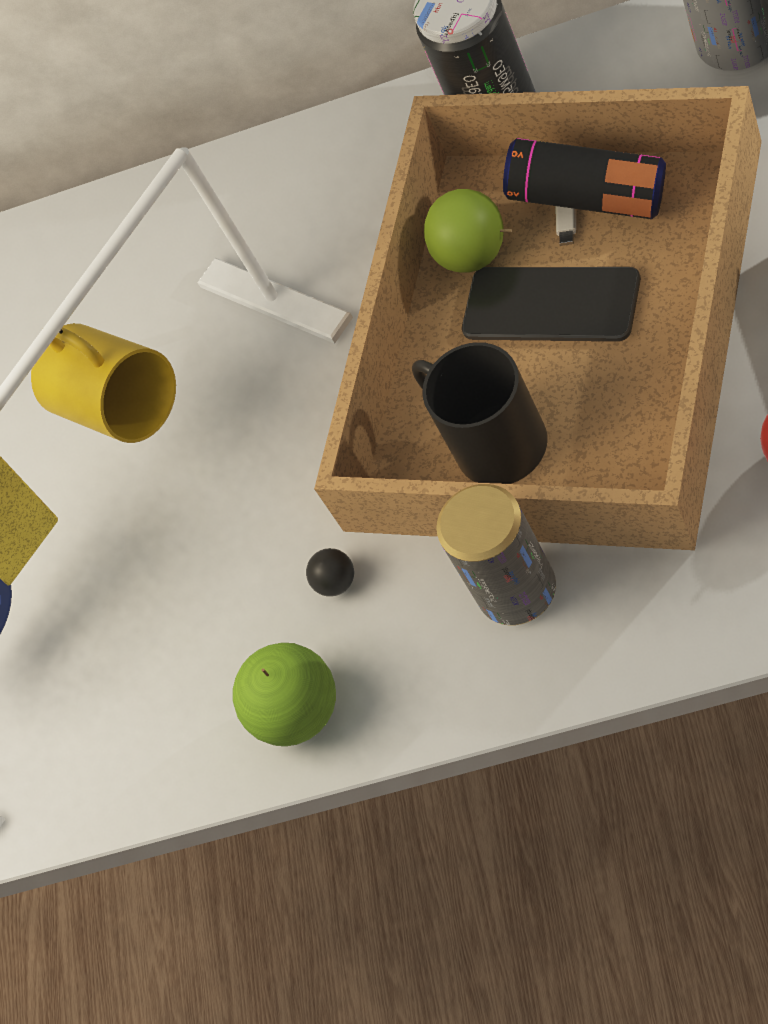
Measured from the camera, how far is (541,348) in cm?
174.9

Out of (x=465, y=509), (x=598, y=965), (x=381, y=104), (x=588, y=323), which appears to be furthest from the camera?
(x=598, y=965)

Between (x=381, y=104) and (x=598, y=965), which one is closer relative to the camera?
(x=381, y=104)

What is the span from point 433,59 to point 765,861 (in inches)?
37.65

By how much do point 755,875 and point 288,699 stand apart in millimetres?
827

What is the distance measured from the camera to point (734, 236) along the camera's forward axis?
5.576 feet

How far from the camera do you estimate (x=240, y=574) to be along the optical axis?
173.7 cm

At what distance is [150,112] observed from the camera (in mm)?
2019

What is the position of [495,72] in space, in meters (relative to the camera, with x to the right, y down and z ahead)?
(0.098, -0.386, 1.801)

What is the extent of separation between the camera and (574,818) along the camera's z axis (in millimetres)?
2310

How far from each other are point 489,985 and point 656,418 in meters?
0.829

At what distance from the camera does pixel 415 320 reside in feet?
5.919

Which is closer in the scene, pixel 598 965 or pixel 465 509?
pixel 465 509

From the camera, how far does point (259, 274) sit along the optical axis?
5.969 feet

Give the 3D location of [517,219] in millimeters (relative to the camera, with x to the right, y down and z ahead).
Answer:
(119, -260, 1823)

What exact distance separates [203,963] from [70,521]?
2.464ft

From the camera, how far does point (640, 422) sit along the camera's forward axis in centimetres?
168.4
